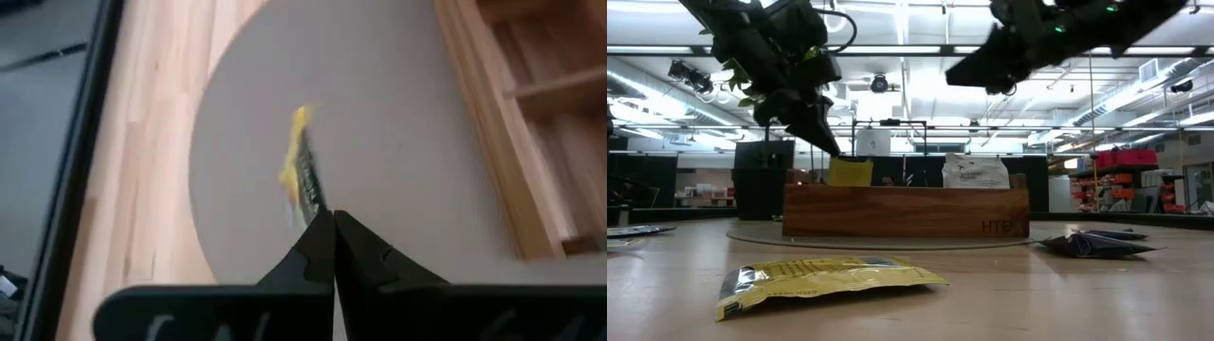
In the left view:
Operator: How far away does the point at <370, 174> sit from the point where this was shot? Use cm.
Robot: 21.3
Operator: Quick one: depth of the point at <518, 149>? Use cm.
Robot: 15.1
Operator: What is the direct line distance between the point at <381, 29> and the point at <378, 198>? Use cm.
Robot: 14.0
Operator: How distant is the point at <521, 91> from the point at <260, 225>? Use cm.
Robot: 17.8
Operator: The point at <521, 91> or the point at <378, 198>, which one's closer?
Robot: point at <521, 91>
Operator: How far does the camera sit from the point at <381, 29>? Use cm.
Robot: 24.6
